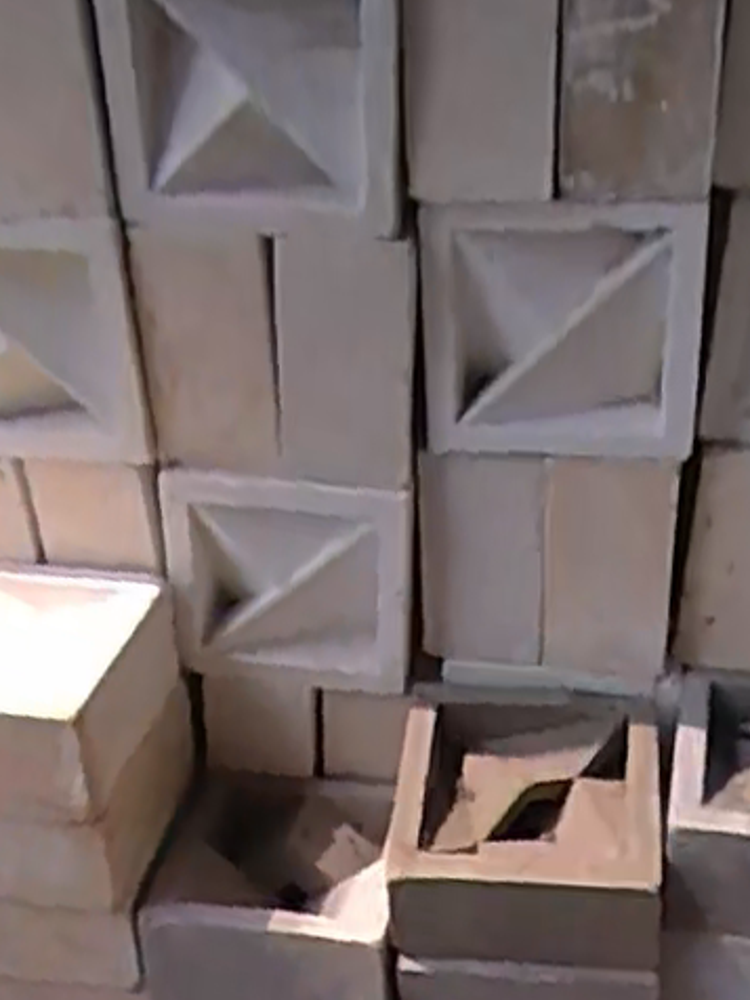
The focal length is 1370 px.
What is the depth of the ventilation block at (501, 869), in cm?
106.5
